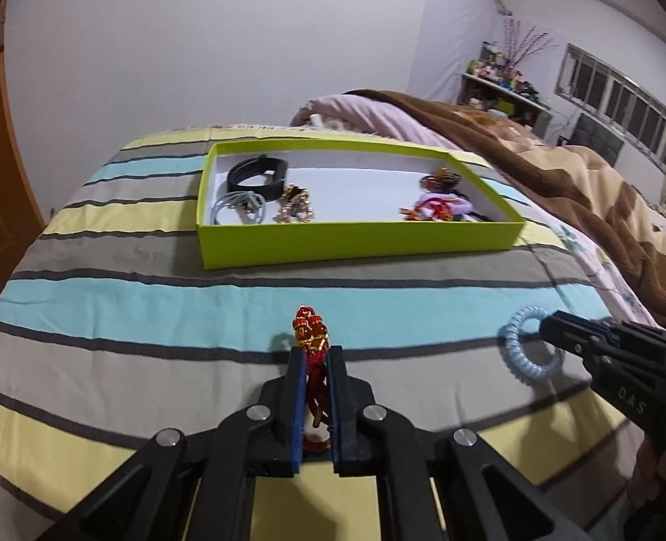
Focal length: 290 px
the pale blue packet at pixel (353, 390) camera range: not found
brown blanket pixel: (533, 155)
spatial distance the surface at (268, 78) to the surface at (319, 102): 26.4 in
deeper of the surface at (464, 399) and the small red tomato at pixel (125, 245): no small red tomato visible
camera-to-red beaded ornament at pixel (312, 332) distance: 5.3 in
